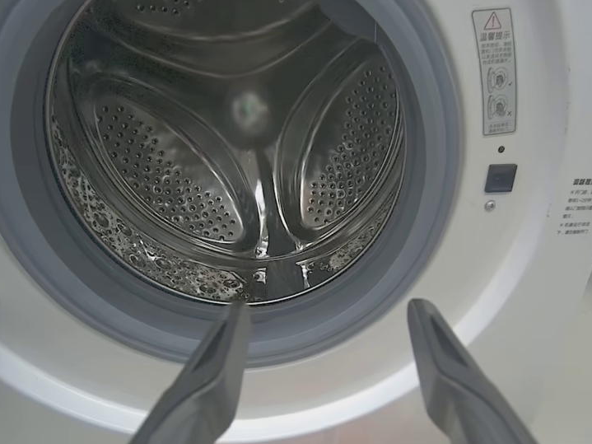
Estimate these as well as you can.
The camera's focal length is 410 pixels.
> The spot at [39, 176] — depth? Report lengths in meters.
0.29m.
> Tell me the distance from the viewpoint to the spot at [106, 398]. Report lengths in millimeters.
335mm.
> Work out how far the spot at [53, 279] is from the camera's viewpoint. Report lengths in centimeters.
29cm.
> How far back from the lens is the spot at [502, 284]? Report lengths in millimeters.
288mm.
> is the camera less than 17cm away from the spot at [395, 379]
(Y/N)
N.
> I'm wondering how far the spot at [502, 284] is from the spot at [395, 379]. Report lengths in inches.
4in.
